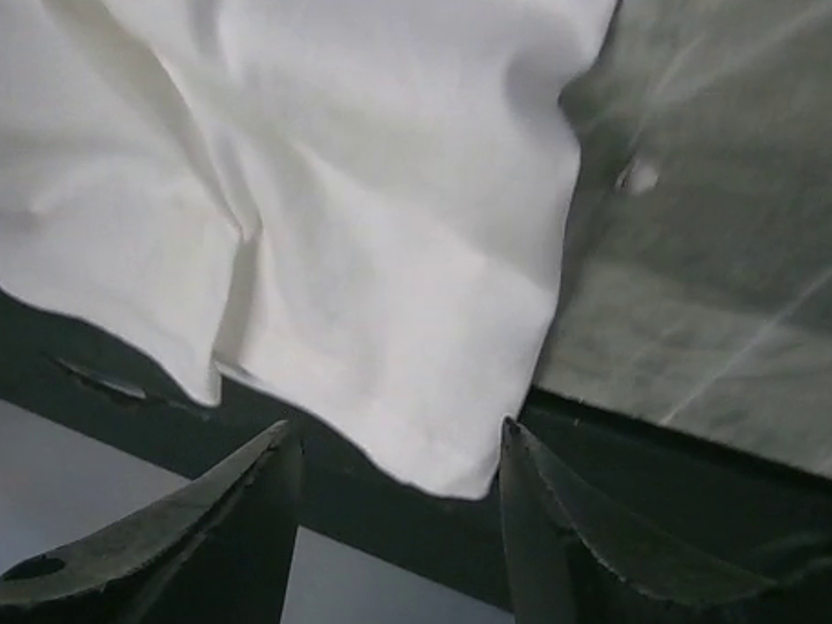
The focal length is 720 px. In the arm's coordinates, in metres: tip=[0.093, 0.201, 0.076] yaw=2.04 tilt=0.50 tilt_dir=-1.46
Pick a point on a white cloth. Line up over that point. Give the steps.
White cloth: at (266, 146)
Spot straight below the gripper: (508, 291)
Gap right in the picture ≈ -0.067 m
Gap up in the picture ≈ 0.029 m
Picture right, in the arm's axes = (cos(yaw), sin(yaw)) = (cos(2.04), sin(2.04)) = (-0.452, 0.892)
Picture up, in the arm's axes = (-sin(yaw), cos(yaw)) = (-0.892, -0.452)
Move = gap right × picture right + gap up × picture up = -0.067 × (-0.452, 0.892) + 0.029 × (-0.892, -0.452) = (0.004, -0.073) m
New position = tip + move = (0.093, 0.201) + (0.004, -0.073) = (0.097, 0.128) m
Distance to move = √(0.004² + (-0.073)²) = 0.073 m
Already lined up (within 0.02 m)? 0.073 ≥ 0.02, so no
